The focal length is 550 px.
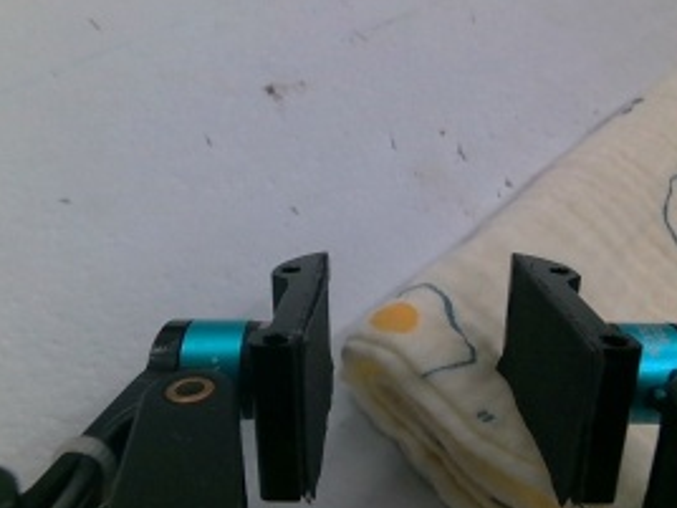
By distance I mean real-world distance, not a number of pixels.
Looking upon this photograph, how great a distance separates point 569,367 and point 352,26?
0.151 meters

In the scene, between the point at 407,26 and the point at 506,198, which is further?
the point at 407,26

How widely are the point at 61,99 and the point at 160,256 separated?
58mm

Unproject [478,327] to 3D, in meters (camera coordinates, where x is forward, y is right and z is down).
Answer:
(0.097, 0.025, 0.013)

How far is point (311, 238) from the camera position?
0.140 metres

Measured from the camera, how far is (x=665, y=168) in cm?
14.9

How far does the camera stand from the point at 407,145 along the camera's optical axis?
0.162 m

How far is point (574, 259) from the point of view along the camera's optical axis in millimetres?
116

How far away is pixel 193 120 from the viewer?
15.6 cm

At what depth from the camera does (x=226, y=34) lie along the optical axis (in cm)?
17.7

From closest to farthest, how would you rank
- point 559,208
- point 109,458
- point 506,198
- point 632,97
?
point 109,458, point 559,208, point 506,198, point 632,97

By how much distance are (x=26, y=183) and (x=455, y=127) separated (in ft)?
0.389

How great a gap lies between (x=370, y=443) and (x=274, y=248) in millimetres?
52

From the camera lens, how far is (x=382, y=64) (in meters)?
0.181

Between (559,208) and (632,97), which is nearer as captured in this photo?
(559,208)

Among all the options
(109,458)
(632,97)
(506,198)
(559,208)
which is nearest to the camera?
(109,458)

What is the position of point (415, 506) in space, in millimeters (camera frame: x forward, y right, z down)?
(108, 16, 51)

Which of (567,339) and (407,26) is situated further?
(407,26)

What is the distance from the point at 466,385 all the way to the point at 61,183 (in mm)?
108

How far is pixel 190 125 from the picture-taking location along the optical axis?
6.09 inches

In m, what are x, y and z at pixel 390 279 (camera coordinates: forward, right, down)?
(0.137, 0.013, 0.006)

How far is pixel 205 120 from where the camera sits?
0.156 meters

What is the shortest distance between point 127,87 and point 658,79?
184mm
